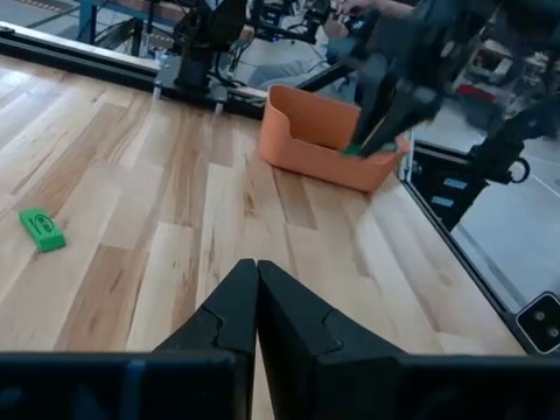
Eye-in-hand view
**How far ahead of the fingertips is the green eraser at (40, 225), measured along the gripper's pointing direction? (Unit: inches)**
7.5 in

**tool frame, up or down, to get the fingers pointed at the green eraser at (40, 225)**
down

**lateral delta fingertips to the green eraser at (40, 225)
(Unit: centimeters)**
left: 16.5 cm

